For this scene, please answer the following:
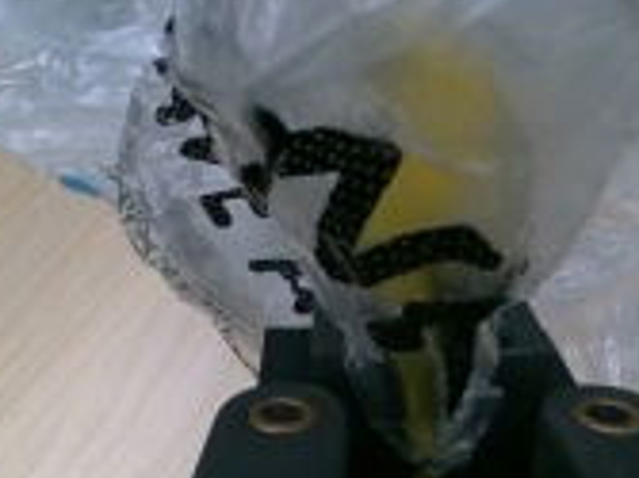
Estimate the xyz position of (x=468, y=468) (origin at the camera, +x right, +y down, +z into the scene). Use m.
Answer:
(0.015, 0.023, 0.082)

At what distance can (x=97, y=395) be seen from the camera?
17.16 inches

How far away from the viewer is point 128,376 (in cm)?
43.7

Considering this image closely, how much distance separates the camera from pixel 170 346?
0.440 meters

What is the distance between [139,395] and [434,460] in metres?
0.369

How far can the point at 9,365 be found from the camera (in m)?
0.454

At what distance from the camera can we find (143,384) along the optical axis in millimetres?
434

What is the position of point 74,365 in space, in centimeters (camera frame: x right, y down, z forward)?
(-13.1, 6.8, 44.6)

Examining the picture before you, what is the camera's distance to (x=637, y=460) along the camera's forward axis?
6.7 cm

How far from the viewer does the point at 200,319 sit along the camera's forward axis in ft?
1.457

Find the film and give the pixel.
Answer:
(357, 223)

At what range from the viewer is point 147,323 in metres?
0.449
